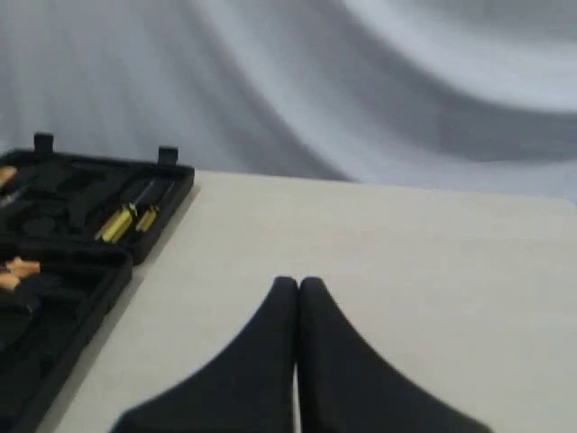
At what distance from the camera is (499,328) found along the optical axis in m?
0.423

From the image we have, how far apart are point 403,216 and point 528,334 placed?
235mm

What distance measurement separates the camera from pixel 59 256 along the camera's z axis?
442mm

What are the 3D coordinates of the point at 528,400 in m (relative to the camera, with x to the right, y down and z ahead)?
(0.188, 0.156, 0.349)

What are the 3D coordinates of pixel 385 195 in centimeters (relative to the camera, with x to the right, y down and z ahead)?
(15.1, -0.6, 68.3)

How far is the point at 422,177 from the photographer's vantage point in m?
1.014

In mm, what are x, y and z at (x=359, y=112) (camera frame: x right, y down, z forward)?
(160, -193, 987)

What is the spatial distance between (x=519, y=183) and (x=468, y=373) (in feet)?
2.352

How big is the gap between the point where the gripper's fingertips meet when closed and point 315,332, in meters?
0.034

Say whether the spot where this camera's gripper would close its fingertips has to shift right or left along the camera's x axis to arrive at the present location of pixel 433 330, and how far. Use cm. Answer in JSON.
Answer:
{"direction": "right", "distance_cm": 13.4}

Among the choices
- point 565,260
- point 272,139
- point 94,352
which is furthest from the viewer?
point 272,139

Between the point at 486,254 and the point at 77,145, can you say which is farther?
the point at 77,145

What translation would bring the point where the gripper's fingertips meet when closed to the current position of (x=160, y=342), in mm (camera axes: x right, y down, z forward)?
(-110, 89, 264)

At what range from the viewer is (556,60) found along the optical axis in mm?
852

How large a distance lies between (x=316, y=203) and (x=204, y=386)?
58.1 centimetres

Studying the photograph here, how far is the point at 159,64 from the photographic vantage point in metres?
1.036

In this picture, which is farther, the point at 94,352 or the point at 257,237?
the point at 257,237

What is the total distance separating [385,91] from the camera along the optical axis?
3.132 feet

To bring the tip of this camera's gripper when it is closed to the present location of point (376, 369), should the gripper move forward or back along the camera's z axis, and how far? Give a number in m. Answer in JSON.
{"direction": "back", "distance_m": 0.047}

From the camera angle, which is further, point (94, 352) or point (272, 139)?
point (272, 139)

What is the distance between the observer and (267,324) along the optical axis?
0.289 feet

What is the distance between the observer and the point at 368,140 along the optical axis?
3.307 feet

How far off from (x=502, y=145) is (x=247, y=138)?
56.3 cm

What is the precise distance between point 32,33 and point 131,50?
24.0 cm

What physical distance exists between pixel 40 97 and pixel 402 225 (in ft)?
3.190

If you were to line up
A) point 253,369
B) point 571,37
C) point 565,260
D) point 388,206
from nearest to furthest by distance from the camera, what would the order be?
point 253,369, point 565,260, point 388,206, point 571,37

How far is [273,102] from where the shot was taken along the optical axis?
1012mm
